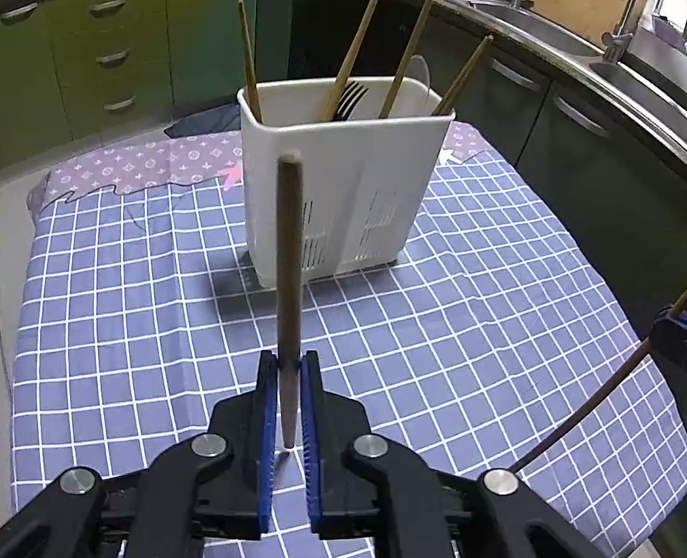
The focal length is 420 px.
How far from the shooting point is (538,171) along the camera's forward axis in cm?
88.7

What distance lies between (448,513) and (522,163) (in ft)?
3.263

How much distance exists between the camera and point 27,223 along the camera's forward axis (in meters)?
1.225

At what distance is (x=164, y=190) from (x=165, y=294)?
0.459ft

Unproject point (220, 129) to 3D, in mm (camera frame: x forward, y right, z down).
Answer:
(1719, -534, -665)

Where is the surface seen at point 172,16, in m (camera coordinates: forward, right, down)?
(1.306, -0.639, -1.033)

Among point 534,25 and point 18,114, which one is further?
point 18,114

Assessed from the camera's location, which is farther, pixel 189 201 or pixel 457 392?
pixel 189 201

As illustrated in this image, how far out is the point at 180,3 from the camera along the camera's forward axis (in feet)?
4.200

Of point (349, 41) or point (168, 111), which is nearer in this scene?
point (349, 41)

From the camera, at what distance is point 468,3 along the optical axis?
0.913 m

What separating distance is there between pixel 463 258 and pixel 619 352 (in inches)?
8.06

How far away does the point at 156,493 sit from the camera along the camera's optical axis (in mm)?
62

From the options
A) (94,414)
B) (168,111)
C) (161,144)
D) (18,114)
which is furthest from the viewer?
(168,111)

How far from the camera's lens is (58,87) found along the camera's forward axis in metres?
1.209

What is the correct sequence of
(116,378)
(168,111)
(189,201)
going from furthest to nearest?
(168,111)
(189,201)
(116,378)

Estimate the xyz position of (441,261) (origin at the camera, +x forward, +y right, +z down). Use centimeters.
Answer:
(40.2, 9.6, -1.6)

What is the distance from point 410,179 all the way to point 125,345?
254mm

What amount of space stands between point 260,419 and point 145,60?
1748 mm

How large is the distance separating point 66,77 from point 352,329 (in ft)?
5.174

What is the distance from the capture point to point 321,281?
1.203 feet

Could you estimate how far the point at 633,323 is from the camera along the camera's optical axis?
2.616ft

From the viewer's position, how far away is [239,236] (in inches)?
15.09
